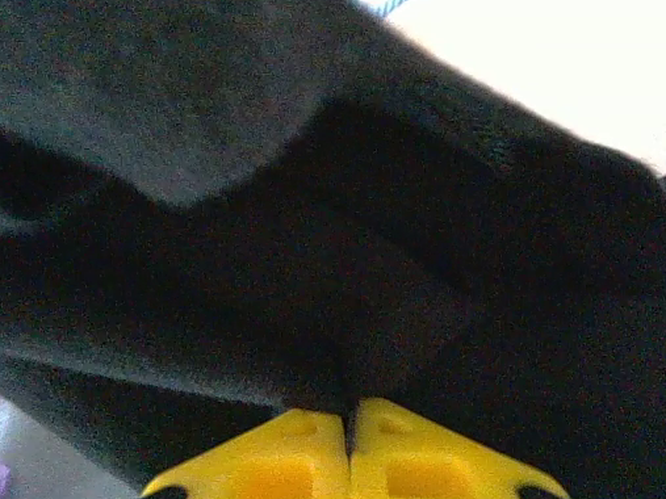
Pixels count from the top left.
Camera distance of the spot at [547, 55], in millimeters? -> 417 mm.
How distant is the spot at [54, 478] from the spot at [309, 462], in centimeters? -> 58.1 cm.
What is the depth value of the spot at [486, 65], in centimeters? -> 45.5 cm.
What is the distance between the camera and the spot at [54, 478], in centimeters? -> 53.5 cm.
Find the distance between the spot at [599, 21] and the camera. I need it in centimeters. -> 40.0 cm.
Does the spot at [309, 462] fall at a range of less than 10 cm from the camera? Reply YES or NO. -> YES.
